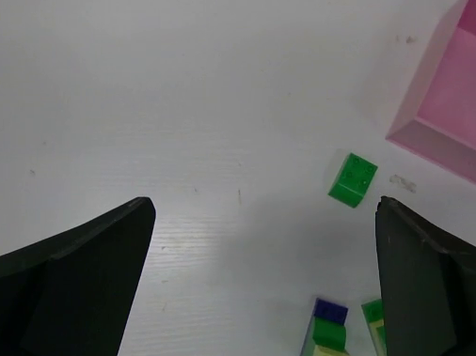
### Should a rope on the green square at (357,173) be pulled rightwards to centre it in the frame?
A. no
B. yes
A

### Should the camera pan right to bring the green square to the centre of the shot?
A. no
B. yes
B

